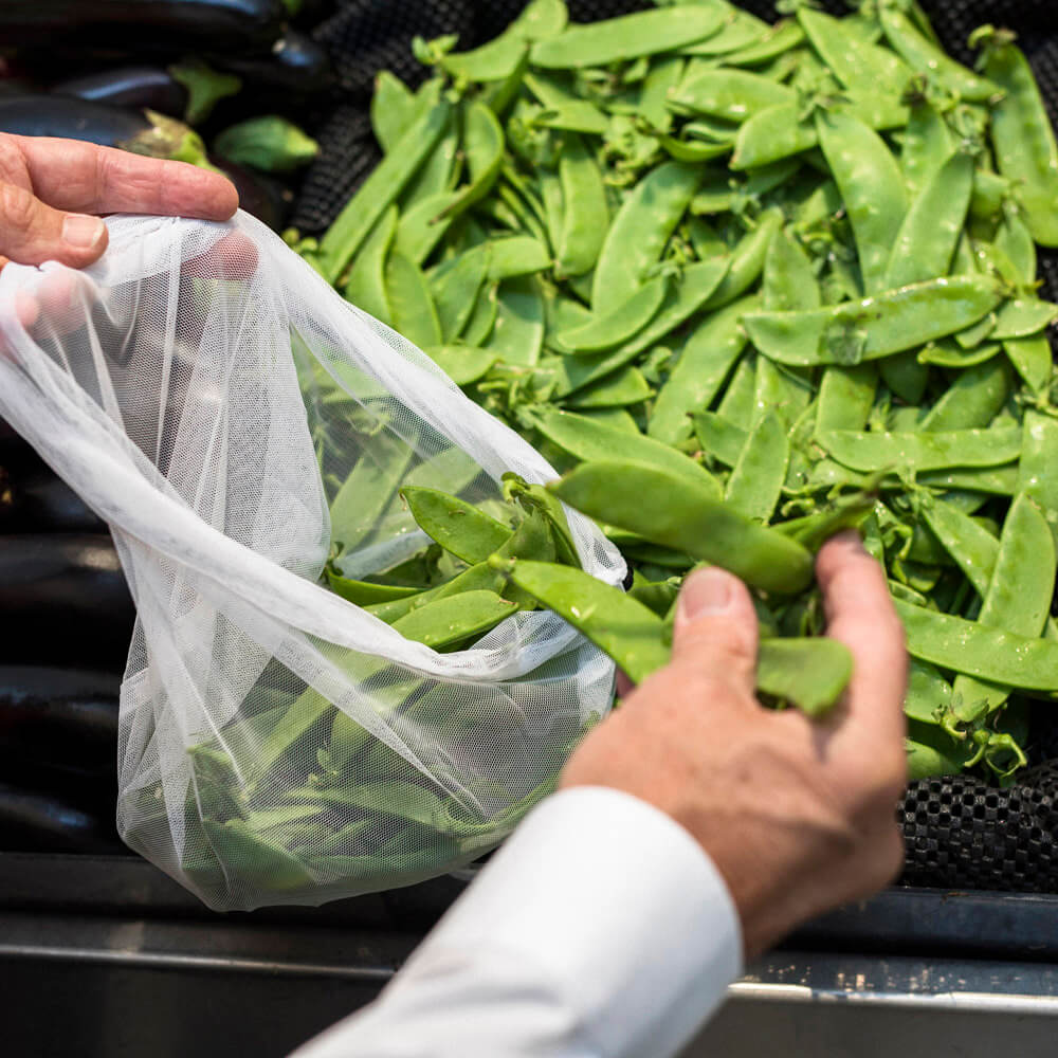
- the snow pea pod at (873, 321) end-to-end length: 97 millimetres
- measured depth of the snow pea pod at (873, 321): 508 millimetres
